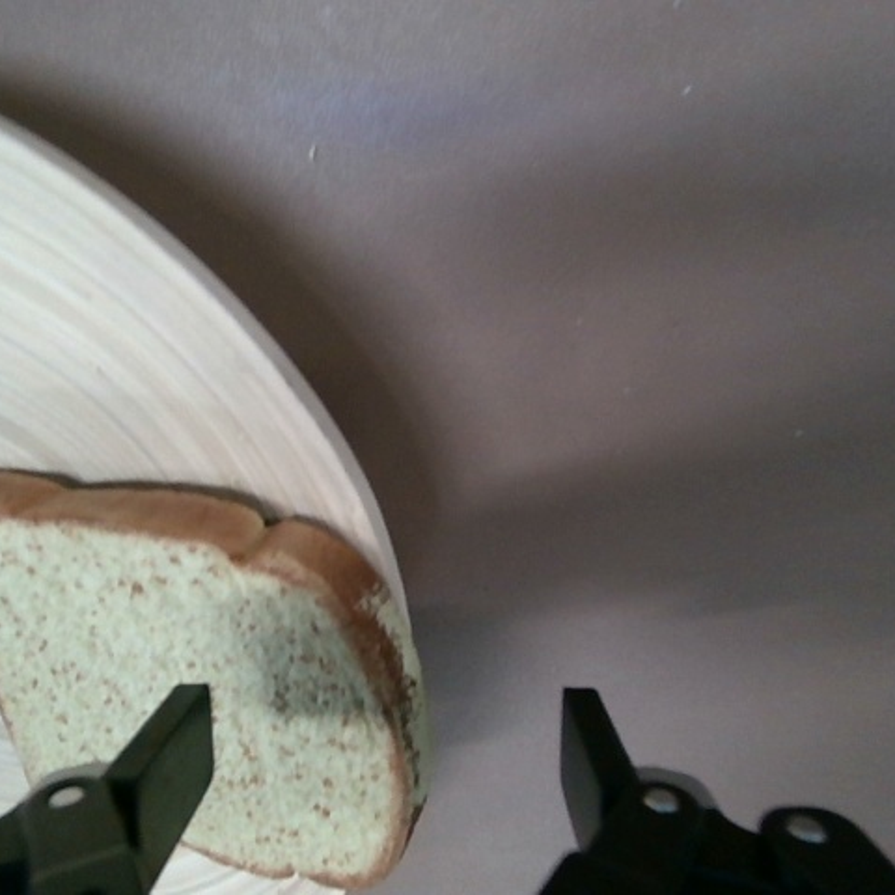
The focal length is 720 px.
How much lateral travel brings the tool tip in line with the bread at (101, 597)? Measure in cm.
7.0cm left.

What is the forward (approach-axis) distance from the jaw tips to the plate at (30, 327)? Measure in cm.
About 1.2cm.

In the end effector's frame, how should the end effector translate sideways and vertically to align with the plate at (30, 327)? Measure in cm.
8.3cm left; 8.7cm up.

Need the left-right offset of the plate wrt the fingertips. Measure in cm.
8.3cm left.

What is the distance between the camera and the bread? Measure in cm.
About 17.3cm.

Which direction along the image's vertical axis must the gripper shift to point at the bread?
Up.

